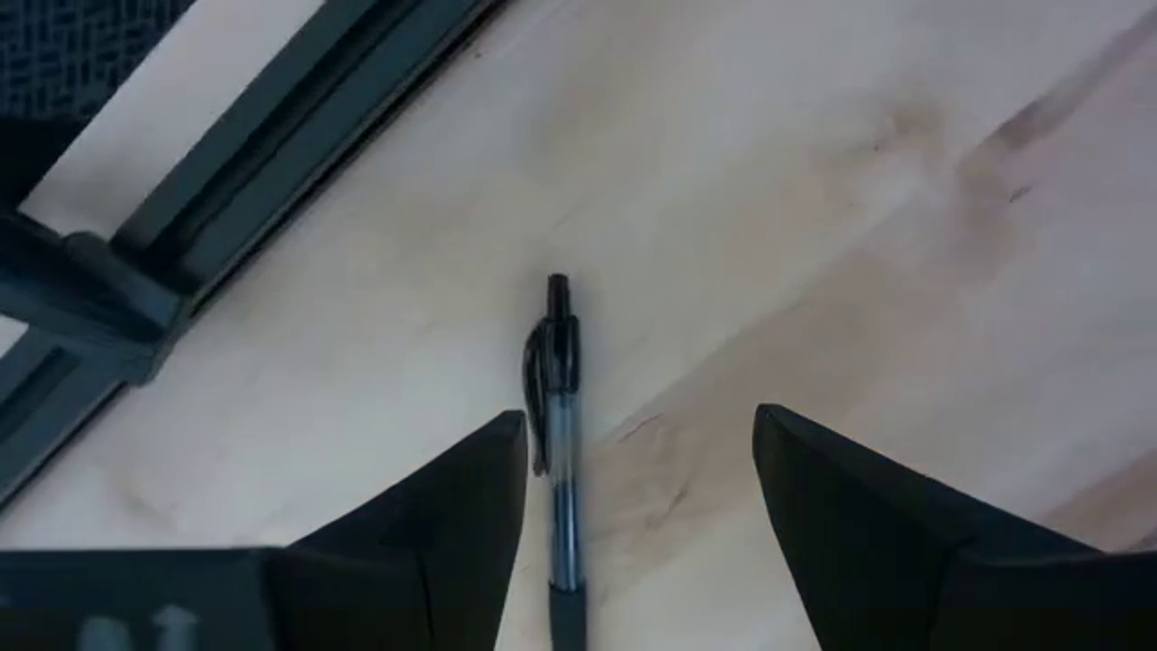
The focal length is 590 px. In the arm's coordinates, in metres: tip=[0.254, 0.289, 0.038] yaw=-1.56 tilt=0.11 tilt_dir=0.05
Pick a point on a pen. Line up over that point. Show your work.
Pen: pixel (555, 416)
Going straight down, the gripper lands at: (625, 364)
Offset right in the image ≈ -0.017 m
Offset up in the image ≈ -0.014 m
Image right, in the arm's axes = (cos(yaw), sin(yaw)) = (cos(-1.56), sin(-1.56)) = (0.011, -1.000)
Image up, in the arm's axes = (-sin(yaw), cos(yaw)) = (1.000, 0.011)
Move = offset right * image right + offset up * image up = -0.017 * (0.011, -1.000) + (-0.014) * (1.000, 0.011) = (-0.014, 0.017) m
Target = tip + move = (0.254, 0.289) + (-0.014, 0.017) = (0.240, 0.306) m
Distance to move = sqrt((-0.014)^2 + 0.017^2) = 0.022 m
Lined up before the move (within 0.02 m)? 0.022 >= 0.02, so no
